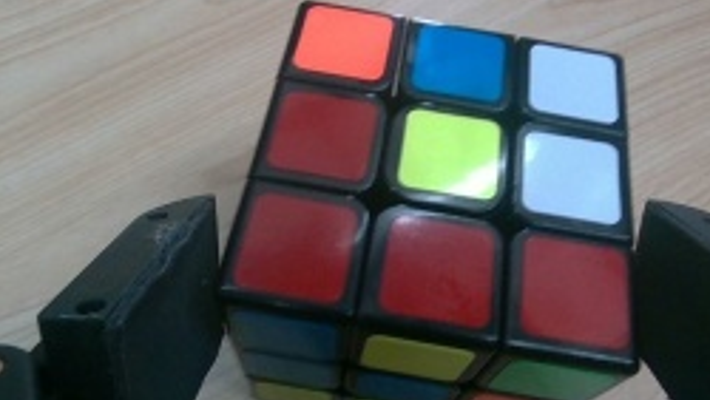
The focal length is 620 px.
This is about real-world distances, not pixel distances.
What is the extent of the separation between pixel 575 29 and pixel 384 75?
0.119 m

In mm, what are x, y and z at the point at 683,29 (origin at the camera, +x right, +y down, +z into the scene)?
(102, -53, 190)

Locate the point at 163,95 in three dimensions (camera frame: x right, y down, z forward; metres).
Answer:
(-0.051, -0.028, 0.165)

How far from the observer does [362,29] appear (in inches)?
3.72

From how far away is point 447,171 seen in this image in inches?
3.32

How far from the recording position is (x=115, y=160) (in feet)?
0.506

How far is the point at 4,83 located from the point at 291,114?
0.115m

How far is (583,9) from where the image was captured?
0.628ft

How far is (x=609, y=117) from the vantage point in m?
0.090

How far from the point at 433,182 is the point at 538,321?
2.3 cm

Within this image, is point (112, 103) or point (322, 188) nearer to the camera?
point (322, 188)

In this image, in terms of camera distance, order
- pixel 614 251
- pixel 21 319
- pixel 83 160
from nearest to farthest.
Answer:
1. pixel 614 251
2. pixel 21 319
3. pixel 83 160

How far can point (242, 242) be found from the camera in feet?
0.259

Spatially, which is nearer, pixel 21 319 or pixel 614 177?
pixel 614 177

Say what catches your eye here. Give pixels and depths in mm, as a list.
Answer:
- cube (435, 236): 80 mm

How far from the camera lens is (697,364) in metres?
0.078

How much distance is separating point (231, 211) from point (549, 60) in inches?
3.30

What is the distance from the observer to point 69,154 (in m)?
0.154
